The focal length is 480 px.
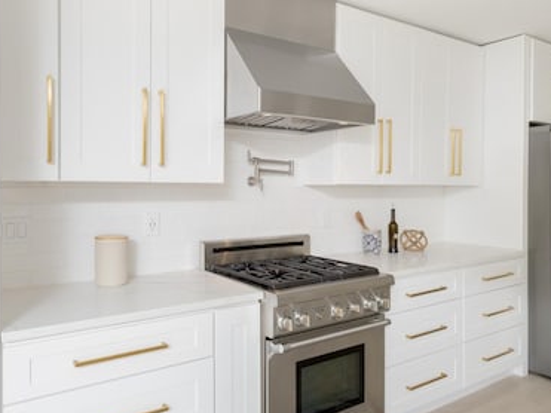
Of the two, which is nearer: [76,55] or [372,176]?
[76,55]

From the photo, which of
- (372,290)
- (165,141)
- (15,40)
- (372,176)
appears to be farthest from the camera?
(372,176)

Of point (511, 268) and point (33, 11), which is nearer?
point (33, 11)

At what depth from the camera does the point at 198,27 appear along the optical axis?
2.12 meters

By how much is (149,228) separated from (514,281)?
2.46m

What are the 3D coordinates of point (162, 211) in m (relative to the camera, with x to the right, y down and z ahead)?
(-0.57, 0.03, 2.37)

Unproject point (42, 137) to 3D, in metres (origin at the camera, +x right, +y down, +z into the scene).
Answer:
(-0.88, -0.26, 1.74)

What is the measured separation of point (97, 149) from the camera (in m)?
1.86

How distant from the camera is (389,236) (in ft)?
11.0

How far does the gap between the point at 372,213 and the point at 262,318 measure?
62.0 inches

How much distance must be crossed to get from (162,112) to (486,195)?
2.54 m

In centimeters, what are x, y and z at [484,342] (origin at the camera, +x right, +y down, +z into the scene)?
(131, 85, 316)

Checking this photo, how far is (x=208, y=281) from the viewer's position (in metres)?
2.20

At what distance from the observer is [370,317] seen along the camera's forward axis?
2418 mm

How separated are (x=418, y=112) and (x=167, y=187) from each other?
5.59 feet

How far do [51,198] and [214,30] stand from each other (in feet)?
3.45

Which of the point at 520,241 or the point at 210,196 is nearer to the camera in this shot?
the point at 210,196

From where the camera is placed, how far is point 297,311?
2071mm

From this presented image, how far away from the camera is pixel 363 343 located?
239 cm

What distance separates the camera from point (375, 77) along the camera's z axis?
2.86m

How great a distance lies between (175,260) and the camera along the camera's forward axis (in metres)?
2.41

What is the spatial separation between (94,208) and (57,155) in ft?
1.45

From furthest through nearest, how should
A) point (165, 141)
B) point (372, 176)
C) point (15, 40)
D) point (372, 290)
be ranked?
1. point (372, 176)
2. point (372, 290)
3. point (165, 141)
4. point (15, 40)
